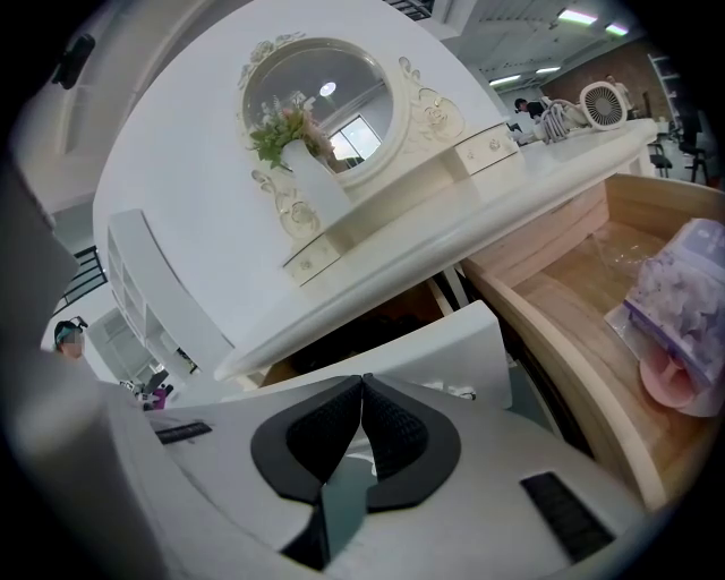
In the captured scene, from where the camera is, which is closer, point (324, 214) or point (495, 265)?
point (495, 265)

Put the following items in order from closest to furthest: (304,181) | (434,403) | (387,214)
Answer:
(434,403) < (304,181) < (387,214)

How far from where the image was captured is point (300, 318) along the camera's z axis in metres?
0.17

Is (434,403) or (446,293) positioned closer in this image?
(434,403)

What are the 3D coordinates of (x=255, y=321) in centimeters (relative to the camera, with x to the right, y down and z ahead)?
(-52.2, 15.8, 74.4)

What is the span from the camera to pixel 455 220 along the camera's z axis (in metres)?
0.12

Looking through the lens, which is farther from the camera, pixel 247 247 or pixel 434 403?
pixel 247 247

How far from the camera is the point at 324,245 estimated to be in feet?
1.40

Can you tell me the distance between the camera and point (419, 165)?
0.33 m

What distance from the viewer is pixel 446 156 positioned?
0.32 m

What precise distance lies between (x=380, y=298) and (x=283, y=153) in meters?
0.46

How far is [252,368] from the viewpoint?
20.5 centimetres

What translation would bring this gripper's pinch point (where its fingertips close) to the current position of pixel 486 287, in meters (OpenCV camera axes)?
(0.120, -0.054, 0.030)

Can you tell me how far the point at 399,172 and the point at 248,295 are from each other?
2.477ft

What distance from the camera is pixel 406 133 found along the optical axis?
0.36m

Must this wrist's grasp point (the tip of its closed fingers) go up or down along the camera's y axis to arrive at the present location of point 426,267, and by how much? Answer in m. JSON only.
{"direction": "up", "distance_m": 0.070}

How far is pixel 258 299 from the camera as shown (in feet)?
2.24

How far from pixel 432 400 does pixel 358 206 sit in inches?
16.12

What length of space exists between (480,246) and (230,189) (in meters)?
0.76

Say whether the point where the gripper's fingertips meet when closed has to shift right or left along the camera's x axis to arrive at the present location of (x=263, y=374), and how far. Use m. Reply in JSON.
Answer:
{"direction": "left", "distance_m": 0.200}

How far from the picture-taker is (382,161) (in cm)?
40.7

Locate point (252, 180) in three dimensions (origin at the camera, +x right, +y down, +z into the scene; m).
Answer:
(-0.375, -0.366, 0.462)

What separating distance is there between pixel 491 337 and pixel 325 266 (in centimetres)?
40.8

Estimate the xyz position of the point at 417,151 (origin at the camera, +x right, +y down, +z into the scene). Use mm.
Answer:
(151, -382, 387)

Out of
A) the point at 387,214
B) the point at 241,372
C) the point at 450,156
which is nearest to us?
the point at 241,372

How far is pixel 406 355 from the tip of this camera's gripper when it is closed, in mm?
37

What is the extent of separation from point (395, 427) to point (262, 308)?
30.99 inches
